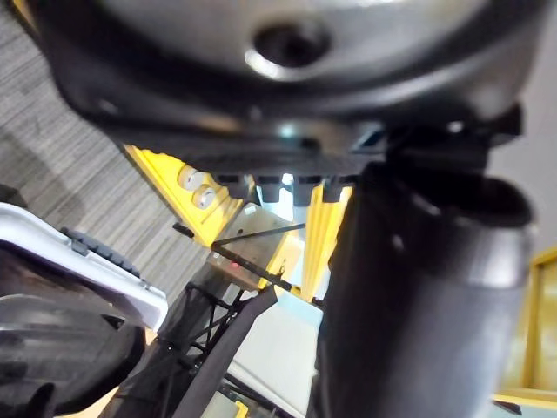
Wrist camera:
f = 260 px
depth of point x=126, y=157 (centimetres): 92.3
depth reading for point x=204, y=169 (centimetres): 7.7
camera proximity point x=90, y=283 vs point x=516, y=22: point x=516, y=22
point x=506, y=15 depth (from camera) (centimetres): 3.6
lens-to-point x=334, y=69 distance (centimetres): 4.3
